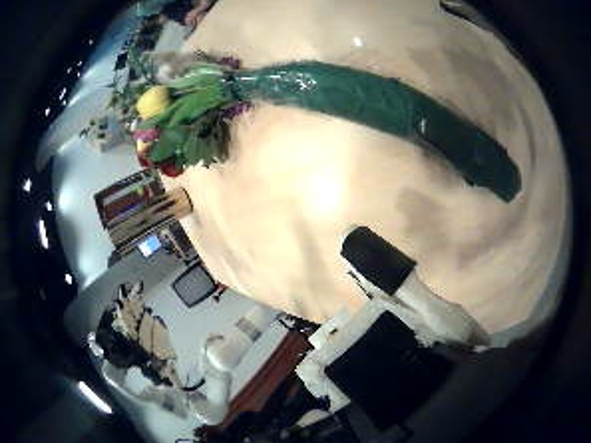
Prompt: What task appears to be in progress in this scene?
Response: A robot appears to be handling or arranging a wrapped bouquet of flowers on a table.

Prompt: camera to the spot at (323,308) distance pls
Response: 28.6 cm

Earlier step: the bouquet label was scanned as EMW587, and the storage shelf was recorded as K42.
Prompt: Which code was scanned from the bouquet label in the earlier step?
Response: EMW587

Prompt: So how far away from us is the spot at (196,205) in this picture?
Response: 40.8 cm

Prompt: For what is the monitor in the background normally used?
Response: Displaying images or information

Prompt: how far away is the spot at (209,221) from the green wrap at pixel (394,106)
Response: 45.2 cm

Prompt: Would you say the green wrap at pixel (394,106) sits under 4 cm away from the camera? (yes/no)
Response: no

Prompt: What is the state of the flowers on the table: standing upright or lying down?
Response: The flowers are lying down on the table.

